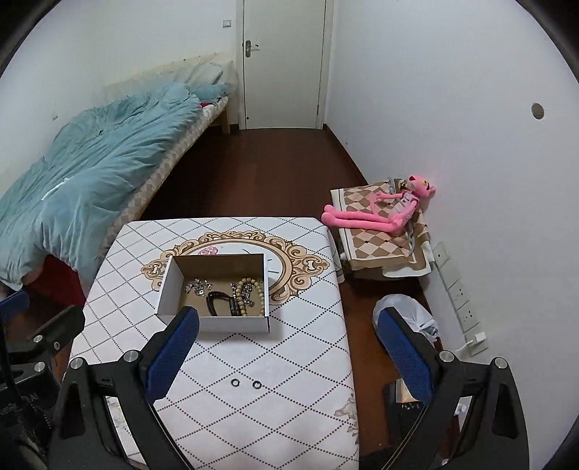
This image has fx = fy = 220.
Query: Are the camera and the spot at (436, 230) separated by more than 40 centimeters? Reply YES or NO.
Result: YES.
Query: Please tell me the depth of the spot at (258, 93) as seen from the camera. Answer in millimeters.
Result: That's 1939 millimeters.
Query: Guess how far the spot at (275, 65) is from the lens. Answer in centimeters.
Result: The spot at (275, 65) sits about 170.7 centimeters away.
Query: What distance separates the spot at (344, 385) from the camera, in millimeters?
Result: Approximately 300 millimeters.
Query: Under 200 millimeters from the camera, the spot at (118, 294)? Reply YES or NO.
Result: NO.
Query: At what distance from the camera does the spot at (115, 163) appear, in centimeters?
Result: The spot at (115, 163) sits about 53.5 centimeters away.
